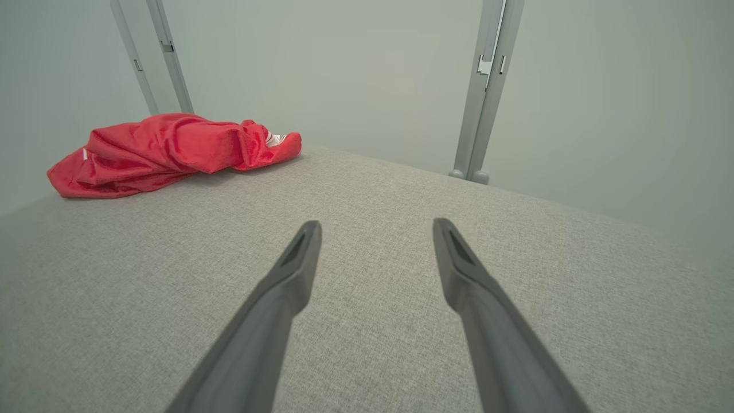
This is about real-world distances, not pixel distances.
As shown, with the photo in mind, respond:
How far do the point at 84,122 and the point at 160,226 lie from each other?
747mm

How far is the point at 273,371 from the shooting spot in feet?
0.215

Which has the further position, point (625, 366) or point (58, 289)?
point (58, 289)

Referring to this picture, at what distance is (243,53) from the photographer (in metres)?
0.785

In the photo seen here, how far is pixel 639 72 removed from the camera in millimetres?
469

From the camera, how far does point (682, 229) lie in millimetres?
552

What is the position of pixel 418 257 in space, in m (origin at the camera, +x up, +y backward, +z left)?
(-0.047, -0.255, -0.047)

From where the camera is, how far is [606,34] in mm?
466

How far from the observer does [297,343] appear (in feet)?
0.627

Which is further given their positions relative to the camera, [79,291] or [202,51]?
[202,51]

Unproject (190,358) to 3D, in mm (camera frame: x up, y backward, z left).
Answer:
(-105, -187, 120)

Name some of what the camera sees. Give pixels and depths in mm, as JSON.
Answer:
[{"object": "garment", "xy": [166, 152], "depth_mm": 347}]

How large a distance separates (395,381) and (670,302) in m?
0.240

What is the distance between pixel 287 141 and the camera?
415 mm

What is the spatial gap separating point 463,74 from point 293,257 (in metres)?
0.619

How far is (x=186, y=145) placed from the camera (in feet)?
1.163

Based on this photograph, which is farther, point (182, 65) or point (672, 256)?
point (182, 65)

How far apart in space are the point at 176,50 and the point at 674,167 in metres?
1.326
